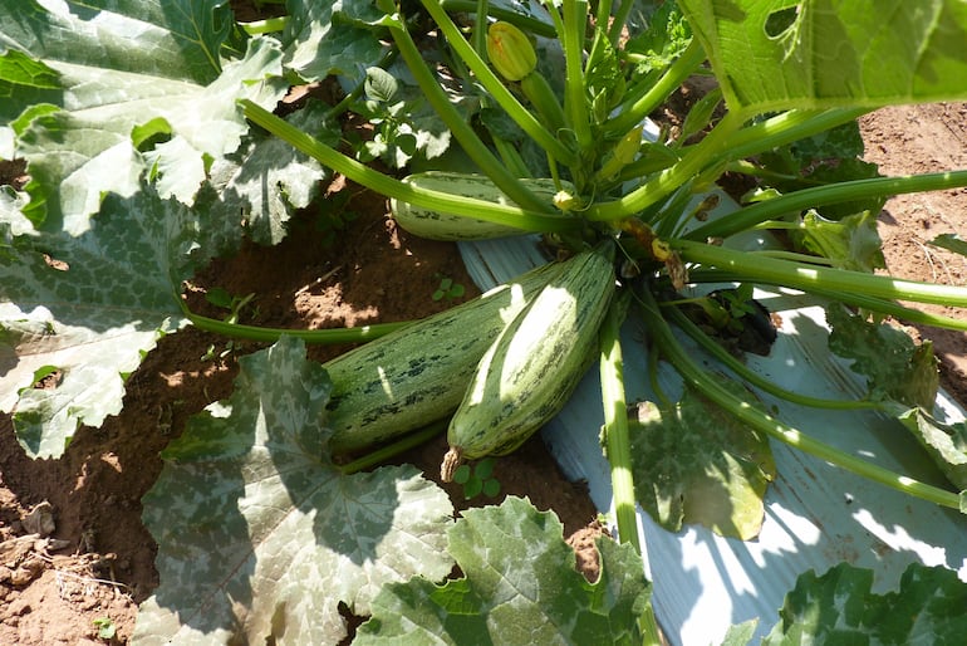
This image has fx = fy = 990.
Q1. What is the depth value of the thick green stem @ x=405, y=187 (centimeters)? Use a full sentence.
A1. From where the picture was taken, the thick green stem @ x=405, y=187 is about 71.9 cm away.

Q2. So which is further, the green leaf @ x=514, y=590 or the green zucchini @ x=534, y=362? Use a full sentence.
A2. Of the green leaf @ x=514, y=590 and the green zucchini @ x=534, y=362, the one farther from the camera is the green zucchini.

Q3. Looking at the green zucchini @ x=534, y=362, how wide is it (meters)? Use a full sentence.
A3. Measured across, the green zucchini @ x=534, y=362 comes to 0.067 m.

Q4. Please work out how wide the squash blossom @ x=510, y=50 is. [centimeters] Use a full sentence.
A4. Width-wise, the squash blossom @ x=510, y=50 comes in at 3.4 cm.

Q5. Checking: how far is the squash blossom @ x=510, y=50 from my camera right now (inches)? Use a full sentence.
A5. The camera is separated from the squash blossom @ x=510, y=50 by 29.6 in.

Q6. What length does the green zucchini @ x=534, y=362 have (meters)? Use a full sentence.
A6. Along its longest axis, the green zucchini @ x=534, y=362 measures 0.212 m.

